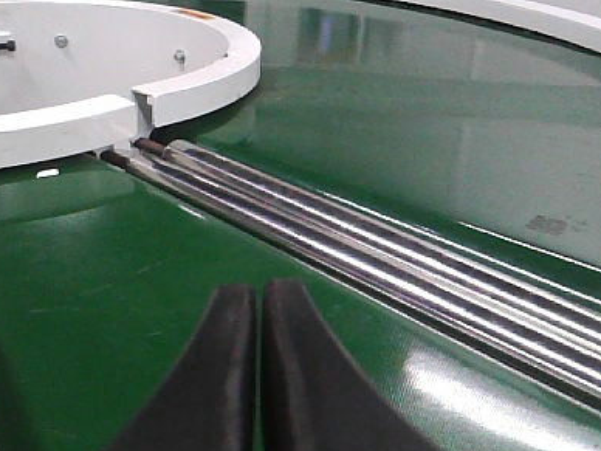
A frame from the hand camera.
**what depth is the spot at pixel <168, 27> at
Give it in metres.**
The camera is 1.057 metres from the spot at pixel <168, 27>.

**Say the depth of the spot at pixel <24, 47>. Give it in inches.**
The spot at pixel <24, 47> sits about 43.0 inches away.

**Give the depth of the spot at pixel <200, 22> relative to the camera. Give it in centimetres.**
It's 101.0 centimetres away.

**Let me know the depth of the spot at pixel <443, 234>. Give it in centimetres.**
Roughly 56.7 centimetres.

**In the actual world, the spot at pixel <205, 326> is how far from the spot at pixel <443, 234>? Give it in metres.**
~0.474 metres

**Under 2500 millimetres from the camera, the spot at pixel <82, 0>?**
yes

